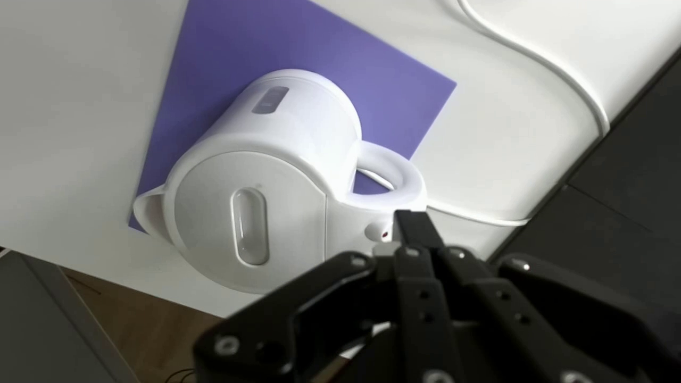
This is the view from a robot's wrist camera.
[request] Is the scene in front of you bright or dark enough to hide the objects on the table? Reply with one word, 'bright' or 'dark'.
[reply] Bright
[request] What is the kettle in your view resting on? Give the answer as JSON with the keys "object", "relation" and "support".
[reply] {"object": "kettle", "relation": "on", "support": "purple sheet"}
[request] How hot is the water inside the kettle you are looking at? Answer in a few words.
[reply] Can't tell from the photo.
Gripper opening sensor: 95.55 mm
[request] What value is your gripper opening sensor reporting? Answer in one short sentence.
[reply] My gripper opening sensor reads 95.55 mm.
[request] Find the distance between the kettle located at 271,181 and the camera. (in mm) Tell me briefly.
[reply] Measured from the camera, the kettle located at 271,181 is 236 mm away.
